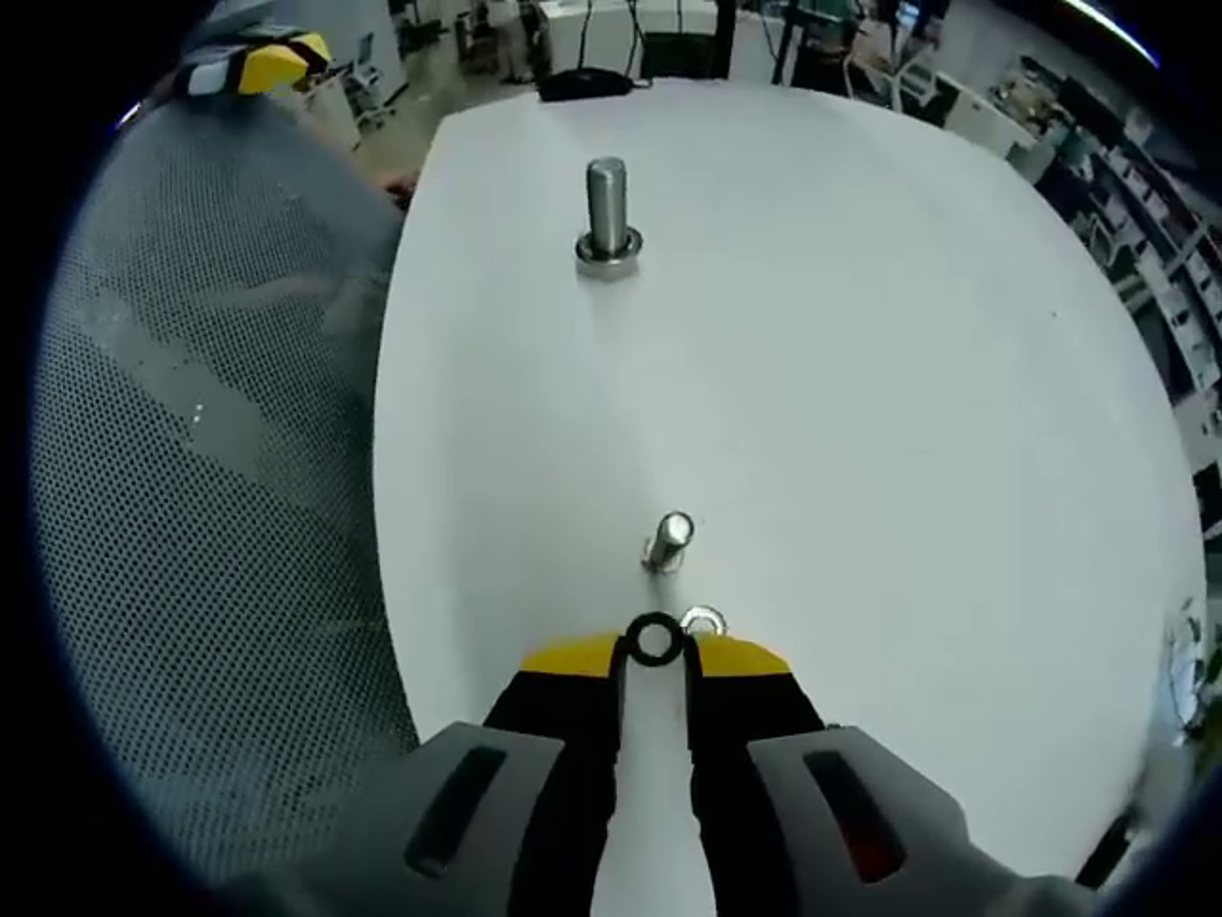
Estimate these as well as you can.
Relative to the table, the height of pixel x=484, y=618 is 0.0 centimeters.
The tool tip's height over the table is 3.0 centimeters.
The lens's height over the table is 16.9 centimeters.
